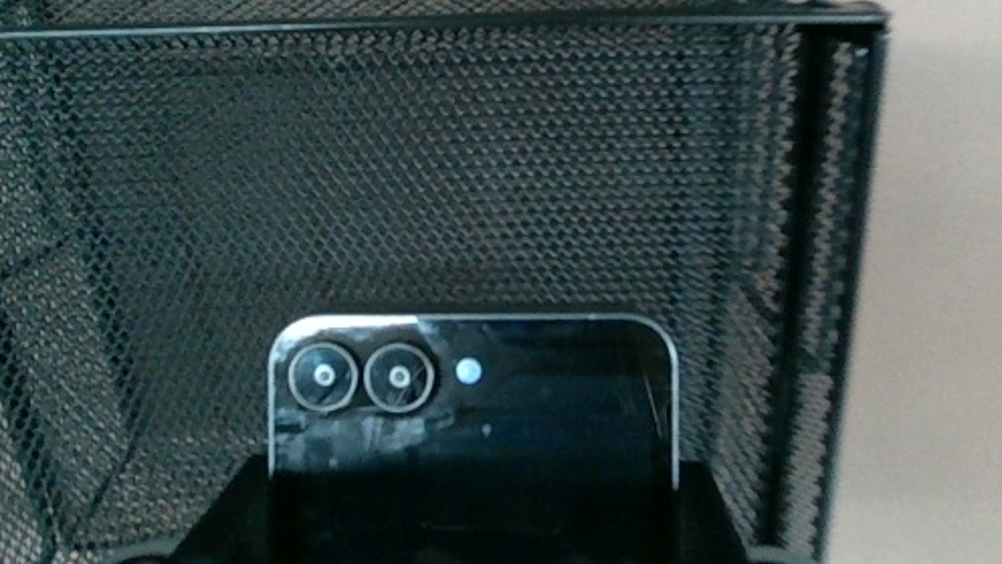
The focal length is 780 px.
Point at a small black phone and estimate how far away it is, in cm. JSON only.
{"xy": [475, 465], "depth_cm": 14.0}
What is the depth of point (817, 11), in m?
0.148
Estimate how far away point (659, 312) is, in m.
0.334
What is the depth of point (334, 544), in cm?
13.8
